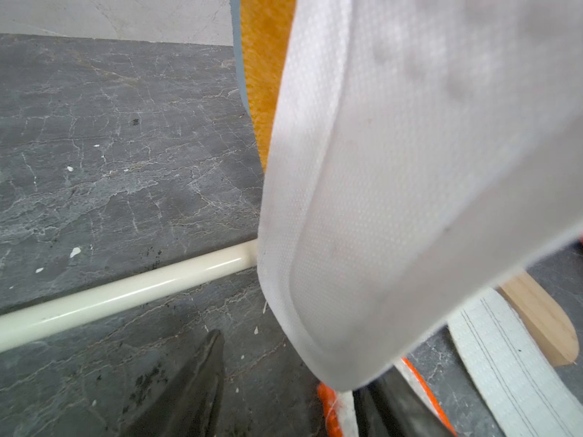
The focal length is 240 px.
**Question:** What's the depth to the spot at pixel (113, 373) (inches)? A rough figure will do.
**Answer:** 4 inches

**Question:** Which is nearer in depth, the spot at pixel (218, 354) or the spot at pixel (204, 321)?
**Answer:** the spot at pixel (218, 354)

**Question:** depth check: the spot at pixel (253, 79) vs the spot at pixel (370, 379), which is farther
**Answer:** the spot at pixel (253, 79)

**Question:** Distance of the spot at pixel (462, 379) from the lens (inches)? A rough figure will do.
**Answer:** 5 inches

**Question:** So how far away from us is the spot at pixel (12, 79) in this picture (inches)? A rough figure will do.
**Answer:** 9 inches

